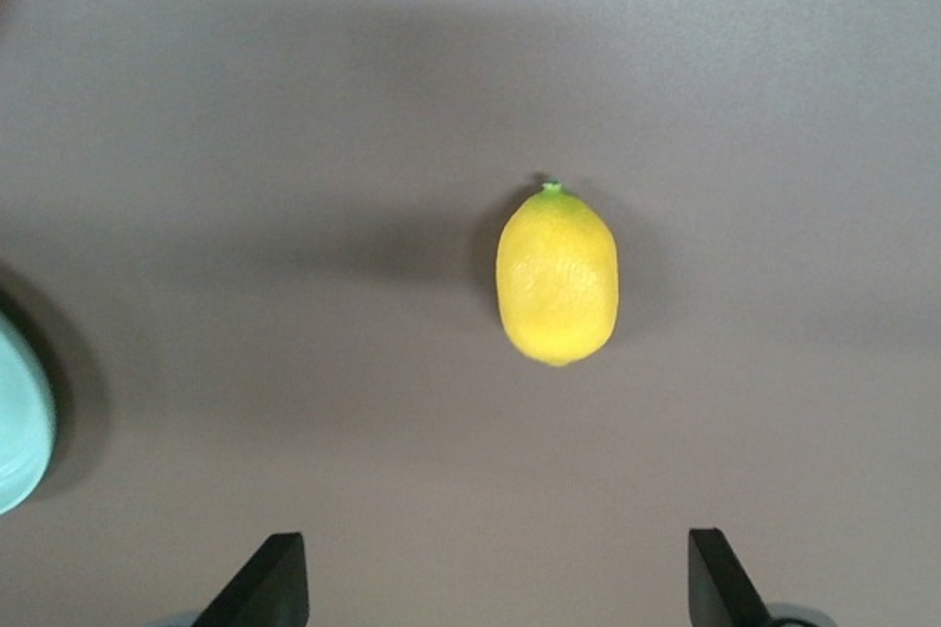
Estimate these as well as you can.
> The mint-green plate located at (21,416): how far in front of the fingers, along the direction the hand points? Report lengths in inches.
Something like 9 inches.
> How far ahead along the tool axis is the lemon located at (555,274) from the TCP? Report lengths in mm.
It's 136 millimeters.
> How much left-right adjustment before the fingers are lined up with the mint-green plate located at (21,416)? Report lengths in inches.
Estimate: 12 inches to the left.
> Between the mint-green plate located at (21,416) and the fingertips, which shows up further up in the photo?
In the photo, the mint-green plate located at (21,416) appears further up.
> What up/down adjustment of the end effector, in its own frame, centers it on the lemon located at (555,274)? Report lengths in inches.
You'd move 2 inches up.
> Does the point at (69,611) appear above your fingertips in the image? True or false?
False.
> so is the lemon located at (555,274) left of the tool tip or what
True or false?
false
